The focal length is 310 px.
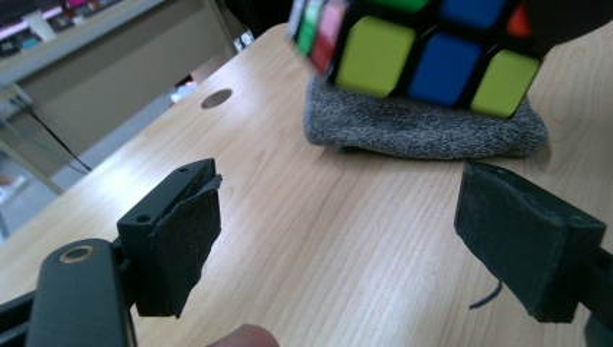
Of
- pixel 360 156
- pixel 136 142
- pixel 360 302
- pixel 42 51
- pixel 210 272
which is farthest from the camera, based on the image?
pixel 42 51

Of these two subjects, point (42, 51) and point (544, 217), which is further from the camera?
point (42, 51)

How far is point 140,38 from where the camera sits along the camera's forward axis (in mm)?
1452

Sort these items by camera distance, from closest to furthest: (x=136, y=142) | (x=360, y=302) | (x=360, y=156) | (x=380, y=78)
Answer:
1. (x=380, y=78)
2. (x=360, y=302)
3. (x=360, y=156)
4. (x=136, y=142)

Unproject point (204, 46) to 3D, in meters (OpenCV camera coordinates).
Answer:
(-0.558, -0.695, 1.715)

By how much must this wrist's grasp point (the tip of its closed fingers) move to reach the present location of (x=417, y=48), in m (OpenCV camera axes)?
(0.033, -0.056, 0.007)

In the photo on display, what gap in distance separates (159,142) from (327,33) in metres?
0.34

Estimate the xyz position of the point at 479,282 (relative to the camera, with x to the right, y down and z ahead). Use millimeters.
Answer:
(88, 55, 158)

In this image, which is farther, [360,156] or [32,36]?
[32,36]

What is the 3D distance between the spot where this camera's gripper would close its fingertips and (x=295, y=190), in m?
0.14

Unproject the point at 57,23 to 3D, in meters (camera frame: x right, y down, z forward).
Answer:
(-1.088, -0.654, 1.359)

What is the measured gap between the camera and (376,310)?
16.5cm

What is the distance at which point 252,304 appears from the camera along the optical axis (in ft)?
0.63

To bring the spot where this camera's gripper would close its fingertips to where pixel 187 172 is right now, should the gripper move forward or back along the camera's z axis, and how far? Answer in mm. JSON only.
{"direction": "back", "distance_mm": 21}

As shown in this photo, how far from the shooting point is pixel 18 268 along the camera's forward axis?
0.995ft

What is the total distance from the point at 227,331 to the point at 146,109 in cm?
158.2

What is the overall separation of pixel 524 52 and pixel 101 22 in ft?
5.32

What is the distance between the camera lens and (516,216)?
0.07 meters

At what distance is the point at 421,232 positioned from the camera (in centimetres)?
18.9

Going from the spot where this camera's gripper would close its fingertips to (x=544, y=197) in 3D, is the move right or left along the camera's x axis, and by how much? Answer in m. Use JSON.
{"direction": "right", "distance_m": 0.047}

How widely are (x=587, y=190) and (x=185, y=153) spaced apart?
1.142ft

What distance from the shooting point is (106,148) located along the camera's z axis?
1.40m

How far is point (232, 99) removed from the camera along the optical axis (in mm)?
425

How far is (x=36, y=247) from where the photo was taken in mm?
318

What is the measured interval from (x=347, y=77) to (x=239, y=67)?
42.1 centimetres

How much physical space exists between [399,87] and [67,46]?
1549mm

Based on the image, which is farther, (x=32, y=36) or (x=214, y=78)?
(x=32, y=36)
